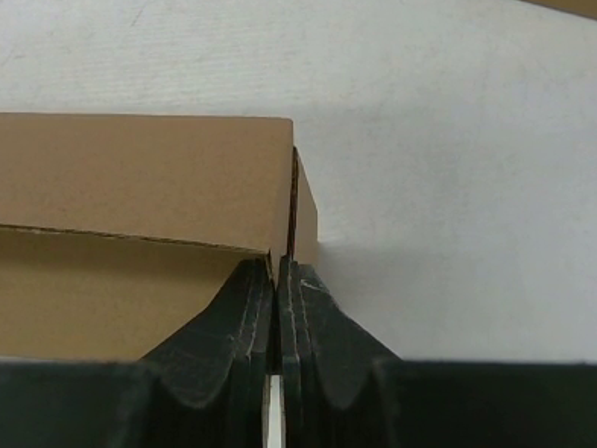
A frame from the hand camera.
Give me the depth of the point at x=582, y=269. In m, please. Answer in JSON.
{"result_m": 0.330}
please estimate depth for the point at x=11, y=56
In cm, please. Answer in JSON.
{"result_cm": 37.0}
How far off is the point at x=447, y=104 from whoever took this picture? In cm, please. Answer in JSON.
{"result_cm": 35.0}
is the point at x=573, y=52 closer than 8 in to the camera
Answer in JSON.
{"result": false}
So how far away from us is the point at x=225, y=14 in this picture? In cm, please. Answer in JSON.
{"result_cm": 36.7}
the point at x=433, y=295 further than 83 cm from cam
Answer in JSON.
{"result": false}
